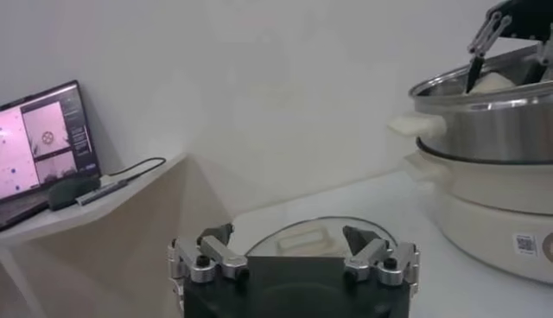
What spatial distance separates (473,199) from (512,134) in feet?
0.315

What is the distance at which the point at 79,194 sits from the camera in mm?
517

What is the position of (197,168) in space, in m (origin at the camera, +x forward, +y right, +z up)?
(0.752, -0.213, -0.021)

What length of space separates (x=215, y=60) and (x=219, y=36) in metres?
0.054

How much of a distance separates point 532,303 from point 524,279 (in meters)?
0.032

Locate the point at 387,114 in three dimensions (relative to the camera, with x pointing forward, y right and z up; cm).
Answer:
(66.2, 25.6, 10.7)

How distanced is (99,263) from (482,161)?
3.259ft

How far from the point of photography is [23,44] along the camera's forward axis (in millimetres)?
737

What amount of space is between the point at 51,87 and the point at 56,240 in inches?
17.91

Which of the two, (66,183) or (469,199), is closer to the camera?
(469,199)

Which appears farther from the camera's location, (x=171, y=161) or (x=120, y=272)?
(x=120, y=272)

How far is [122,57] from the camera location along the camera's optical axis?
2.335ft

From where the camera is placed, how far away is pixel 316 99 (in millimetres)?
675

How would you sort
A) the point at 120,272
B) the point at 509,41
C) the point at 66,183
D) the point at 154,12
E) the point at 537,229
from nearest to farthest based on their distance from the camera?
the point at 537,229 < the point at 66,183 < the point at 509,41 < the point at 154,12 < the point at 120,272

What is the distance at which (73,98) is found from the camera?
0.737 meters

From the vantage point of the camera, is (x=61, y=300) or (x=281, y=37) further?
(x=61, y=300)

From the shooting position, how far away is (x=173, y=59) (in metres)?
0.696

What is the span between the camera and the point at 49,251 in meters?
0.868

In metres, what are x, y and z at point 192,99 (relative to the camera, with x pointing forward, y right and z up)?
(0.713, -0.216, 0.152)

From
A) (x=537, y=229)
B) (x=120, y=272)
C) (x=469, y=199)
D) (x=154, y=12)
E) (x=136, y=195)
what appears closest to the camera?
(x=537, y=229)

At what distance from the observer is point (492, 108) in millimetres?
267

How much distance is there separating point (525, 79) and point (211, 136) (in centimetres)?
61.9

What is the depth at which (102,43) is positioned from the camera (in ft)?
2.329
